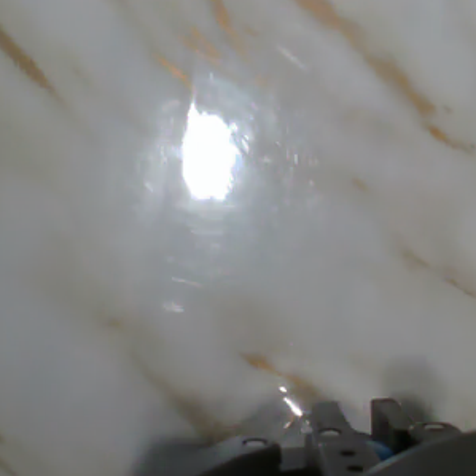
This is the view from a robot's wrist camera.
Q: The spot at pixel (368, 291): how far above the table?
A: It's 0 mm up.
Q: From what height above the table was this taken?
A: The camera is at 352 mm.
